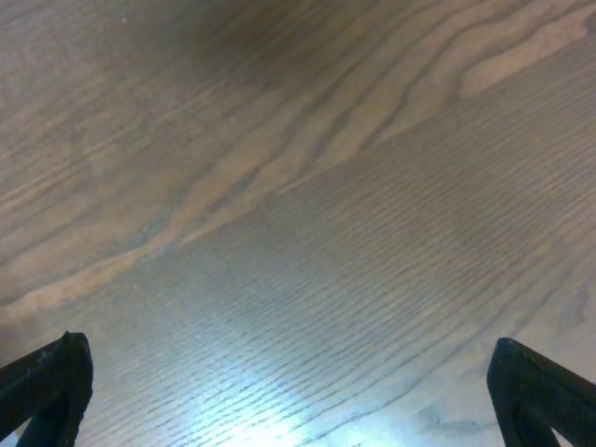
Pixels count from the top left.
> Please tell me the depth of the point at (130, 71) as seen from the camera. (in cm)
27.3
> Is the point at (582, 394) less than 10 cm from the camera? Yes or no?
Yes
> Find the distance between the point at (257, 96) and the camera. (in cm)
27.7
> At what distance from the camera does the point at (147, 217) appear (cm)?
27.6
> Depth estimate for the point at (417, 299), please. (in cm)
28.5
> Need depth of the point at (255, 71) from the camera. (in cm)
27.7
